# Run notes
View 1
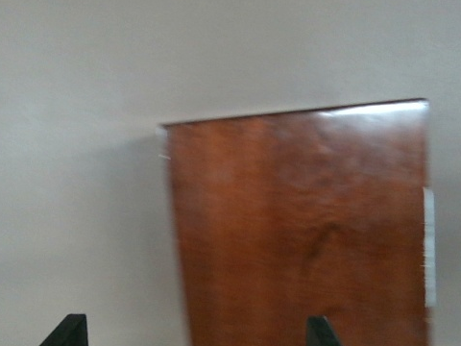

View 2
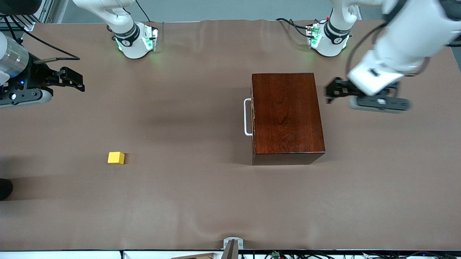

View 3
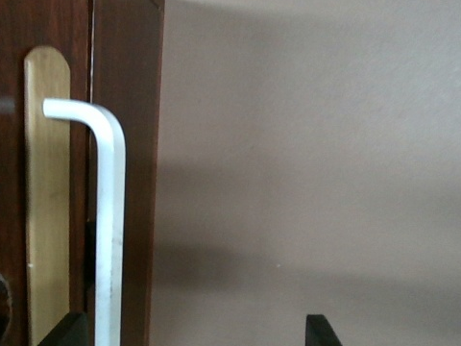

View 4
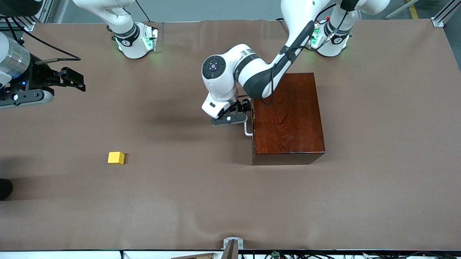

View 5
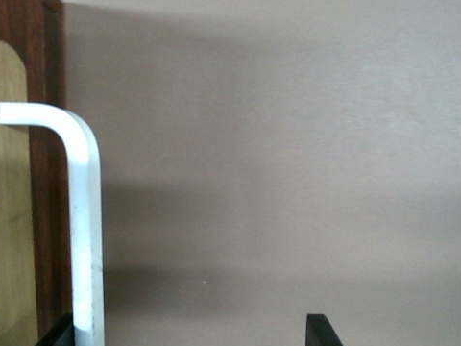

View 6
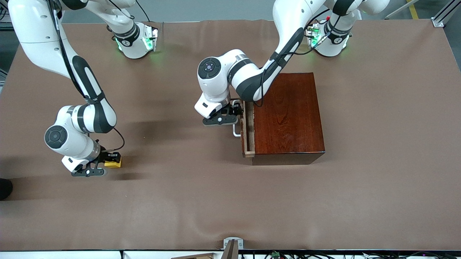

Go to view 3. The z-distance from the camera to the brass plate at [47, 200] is 157 millimeters.
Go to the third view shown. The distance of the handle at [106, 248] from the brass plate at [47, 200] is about 34 millimeters.
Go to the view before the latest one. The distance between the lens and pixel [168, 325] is 282 millimeters.
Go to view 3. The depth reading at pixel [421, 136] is 277 millimeters.
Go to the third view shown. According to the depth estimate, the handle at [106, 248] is 151 millimeters from the camera.
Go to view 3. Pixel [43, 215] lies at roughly 155 millimeters from the camera.
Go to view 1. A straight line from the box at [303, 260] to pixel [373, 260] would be 72 millimeters long.
